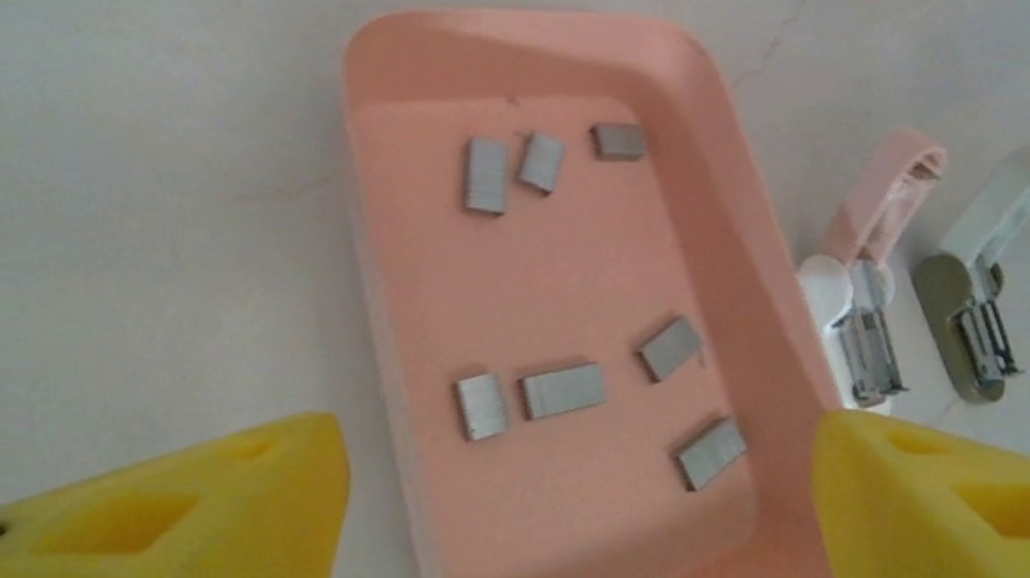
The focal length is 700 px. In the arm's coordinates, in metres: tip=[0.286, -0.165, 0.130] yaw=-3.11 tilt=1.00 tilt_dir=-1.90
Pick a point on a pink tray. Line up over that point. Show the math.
Pink tray: pixel (532, 38)
Going straight down, the gripper lands at: (375, 488)
Gap right in the picture ≈ 0.026 m
Gap up in the picture ≈ 0.131 m
Picture right, in the arm's axes = (cos(yaw), sin(yaw)) = (cos(-3.11), sin(-3.11)) = (-1.000, -0.032)
Picture up, in the arm's axes = (-sin(yaw), cos(yaw)) = (0.032, -1.000)
Move = gap right × picture right + gap up × picture up = 0.026 × (-1.000, -0.032) + 0.131 × (0.032, -1.000) = (-0.022, -0.132) m
Goal = tip + move = (0.286, -0.165) + (-0.022, -0.132) = (0.264, -0.297) m
Distance to move = √((-0.022)² + (-0.132)²) = 0.134 m
Lined up before moving (within 0.02 m)? 0.134 ≥ 0.02, so no
